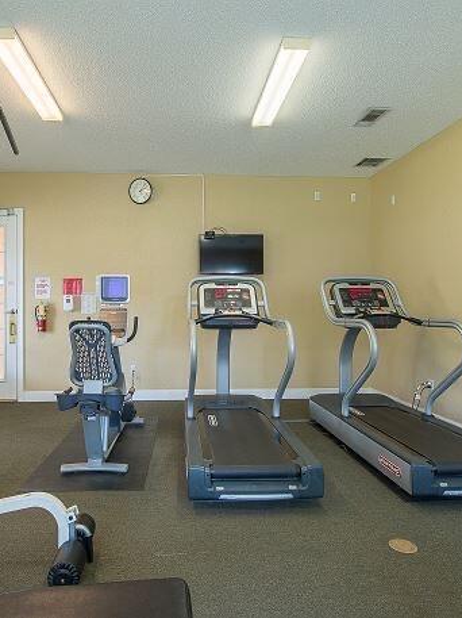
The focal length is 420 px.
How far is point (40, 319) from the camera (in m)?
5.29
